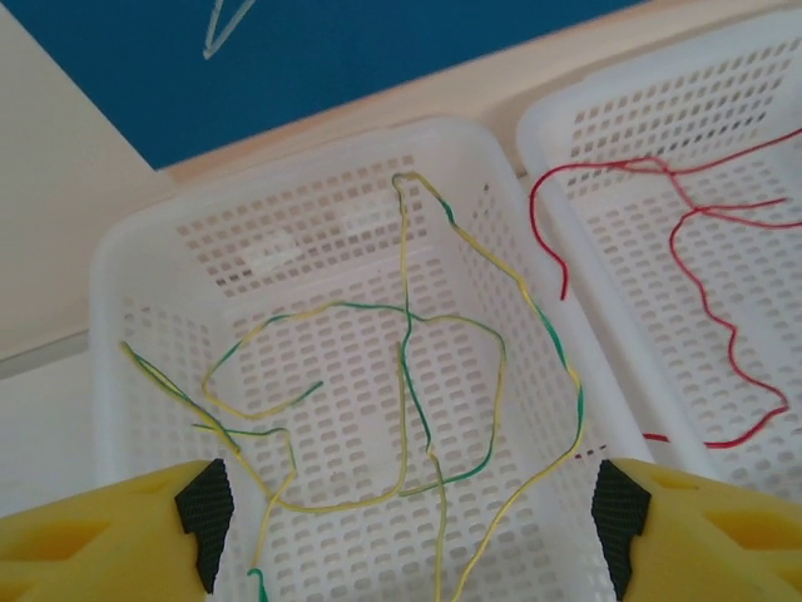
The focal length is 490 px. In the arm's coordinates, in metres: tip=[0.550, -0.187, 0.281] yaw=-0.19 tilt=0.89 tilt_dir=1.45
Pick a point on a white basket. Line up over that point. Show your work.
White basket: at (714, 94)
Going straight down, the gripper lands at: (442, 516)
Offset right in the picture ~ 0.202 m
Offset up in the picture ~ 0.265 m
Picture right, in the arm's axes = (cos(yaw), sin(yaw)) = (cos(-0.19), sin(-0.19)) = (0.982, -0.189)
Picture up, in the arm's axes = (-sin(yaw), cos(yaw)) = (0.189, 0.982)
Move = offset right * picture right + offset up * picture up = 0.202 * (0.982, -0.189) + 0.265 * (0.189, 0.982) = (0.248, 0.222) m
New position = tip + move = (0.550, -0.187) + (0.248, 0.222) = (0.798, 0.035) m
Distance to move = sqrt(0.248**2 + 0.222**2) = 0.333 m
Lined up to begin with (within 0.02 m)? 0.333 >= 0.02, so no
